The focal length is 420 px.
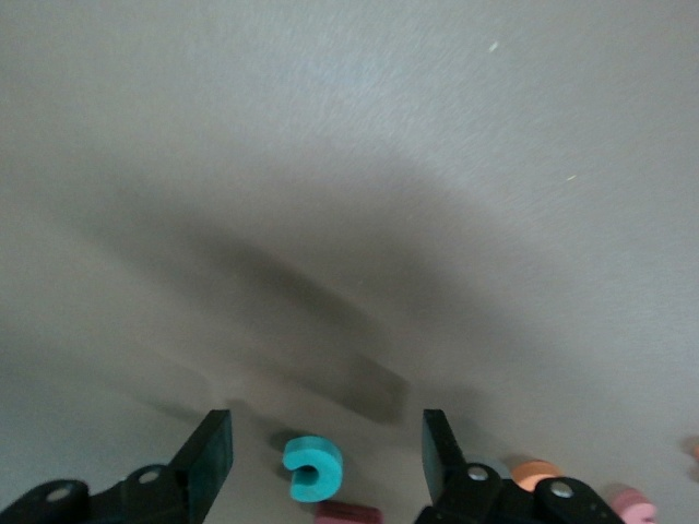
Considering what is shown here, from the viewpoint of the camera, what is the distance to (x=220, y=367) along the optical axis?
157 millimetres

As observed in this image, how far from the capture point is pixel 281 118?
0.444 ft

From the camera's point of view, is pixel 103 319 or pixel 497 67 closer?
pixel 497 67

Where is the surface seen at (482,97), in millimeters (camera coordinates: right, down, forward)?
(41, -54, 133)

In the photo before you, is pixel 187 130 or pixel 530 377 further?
pixel 530 377

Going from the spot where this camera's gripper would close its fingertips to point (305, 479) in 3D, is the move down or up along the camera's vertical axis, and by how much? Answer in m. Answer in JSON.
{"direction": "down", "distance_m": 0.020}

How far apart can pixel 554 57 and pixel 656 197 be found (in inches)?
2.29

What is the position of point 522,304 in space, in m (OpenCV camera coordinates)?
(0.060, 0.013, 0.150)

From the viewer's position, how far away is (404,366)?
6.13 inches

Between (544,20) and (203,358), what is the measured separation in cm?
16.0

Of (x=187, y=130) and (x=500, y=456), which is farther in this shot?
(x=500, y=456)

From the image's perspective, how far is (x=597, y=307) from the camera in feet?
0.49

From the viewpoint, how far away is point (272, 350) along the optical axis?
155mm

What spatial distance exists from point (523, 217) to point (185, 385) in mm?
136

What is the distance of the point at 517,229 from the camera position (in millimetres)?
143

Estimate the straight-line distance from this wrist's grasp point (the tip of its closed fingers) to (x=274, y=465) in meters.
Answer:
0.03

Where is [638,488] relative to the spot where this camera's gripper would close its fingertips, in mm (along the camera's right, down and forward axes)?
(125, 27, 4)

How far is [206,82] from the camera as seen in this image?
13.3 centimetres

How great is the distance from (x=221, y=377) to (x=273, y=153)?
3.31 inches

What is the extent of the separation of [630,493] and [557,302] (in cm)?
8.9

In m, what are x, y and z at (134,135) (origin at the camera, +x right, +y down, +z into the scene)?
(-0.071, -0.043, 0.137)

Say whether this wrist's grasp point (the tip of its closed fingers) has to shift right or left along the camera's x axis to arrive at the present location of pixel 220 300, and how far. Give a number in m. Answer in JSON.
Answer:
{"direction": "left", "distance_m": 0.037}

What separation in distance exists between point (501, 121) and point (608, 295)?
2.85 inches

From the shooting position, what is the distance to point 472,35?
0.13 meters

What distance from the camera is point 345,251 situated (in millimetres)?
146
